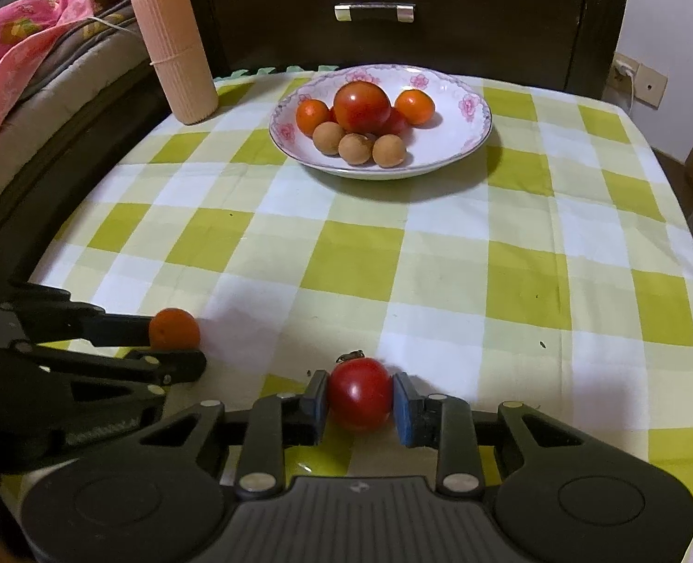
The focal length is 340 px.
### I'm trying to figure out if the small red tomato @ (360, 393) or the surface at (123, 278) is closer to the camera. Which? Tell me briefly.
Going with the small red tomato @ (360, 393).

### Which sits closer to the camera, the surface at (171, 227) or the dark drawer cabinet @ (402, 29), in this frame? Tell me briefly.
Looks like the surface at (171, 227).

### Tell me how far into the scene the surface at (365, 97) sits, measured from the camera. Tell me briefly.
It's about 22.2 cm away.

### Measure the surface at (486, 98) to the small red tomato @ (360, 393), straight line. Tell me briefly.
Roughly 32.7 cm.

### How far does the surface at (486, 98) lie from the point of view of this shot? Tell me briefly.
Looks like 30.4 cm.

### In terms of distance from the camera, by what margin does the surface at (227, 170) exceed the surface at (220, 352)? Tell me briefly.
9.4 cm farther.

### What's the range from the camera to the surface at (206, 272)? Tell me briefly.
Close to 22.2 cm.

